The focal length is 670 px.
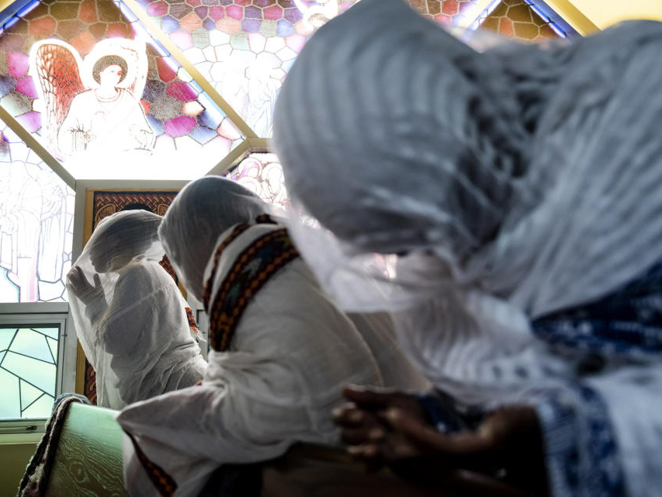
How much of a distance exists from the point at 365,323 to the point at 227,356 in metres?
0.35

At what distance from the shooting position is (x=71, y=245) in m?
4.52

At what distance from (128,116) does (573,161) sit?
420 centimetres

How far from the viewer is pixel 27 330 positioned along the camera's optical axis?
4.33 m

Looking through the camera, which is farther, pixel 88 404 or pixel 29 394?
pixel 29 394

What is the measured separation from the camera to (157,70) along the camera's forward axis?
4.61 meters

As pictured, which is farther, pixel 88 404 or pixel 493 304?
pixel 88 404

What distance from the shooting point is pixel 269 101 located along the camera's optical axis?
465 centimetres

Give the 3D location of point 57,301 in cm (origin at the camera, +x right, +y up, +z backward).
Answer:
(-178, -35, -439)

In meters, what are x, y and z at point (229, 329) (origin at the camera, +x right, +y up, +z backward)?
(-0.24, -0.19, -1.57)

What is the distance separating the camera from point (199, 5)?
4659mm

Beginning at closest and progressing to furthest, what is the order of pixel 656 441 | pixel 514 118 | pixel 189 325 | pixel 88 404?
pixel 656 441 < pixel 514 118 < pixel 88 404 < pixel 189 325

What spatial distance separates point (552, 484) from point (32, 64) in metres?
4.67

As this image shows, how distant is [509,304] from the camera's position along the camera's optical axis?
0.88 meters

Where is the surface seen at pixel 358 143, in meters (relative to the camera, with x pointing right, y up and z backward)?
(0.04, 0.13, -0.85)

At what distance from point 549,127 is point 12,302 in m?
4.23

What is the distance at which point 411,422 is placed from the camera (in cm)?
85

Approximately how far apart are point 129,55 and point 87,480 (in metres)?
3.28

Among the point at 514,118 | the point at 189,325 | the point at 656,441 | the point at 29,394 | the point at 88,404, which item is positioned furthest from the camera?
the point at 29,394

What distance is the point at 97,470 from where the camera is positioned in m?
2.09

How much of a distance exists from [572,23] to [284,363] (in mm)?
3782

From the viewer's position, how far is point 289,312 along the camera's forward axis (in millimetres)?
1539

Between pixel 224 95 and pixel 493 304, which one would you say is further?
pixel 224 95
